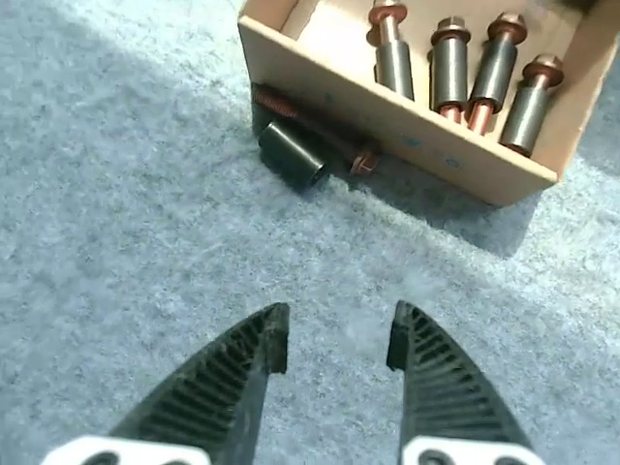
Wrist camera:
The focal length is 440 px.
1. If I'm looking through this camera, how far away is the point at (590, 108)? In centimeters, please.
The depth is 19.2 centimeters.
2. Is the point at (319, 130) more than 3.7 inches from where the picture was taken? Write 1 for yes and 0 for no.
1
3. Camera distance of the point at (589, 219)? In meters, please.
The point at (589, 219) sits about 0.235 meters away.
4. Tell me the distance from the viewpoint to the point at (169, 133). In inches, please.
Estimated at 9.0 inches.
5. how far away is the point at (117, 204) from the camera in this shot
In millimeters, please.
Roughly 220 millimeters from the viewpoint.
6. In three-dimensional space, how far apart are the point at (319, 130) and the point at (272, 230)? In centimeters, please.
It comes to 5.6 centimeters.
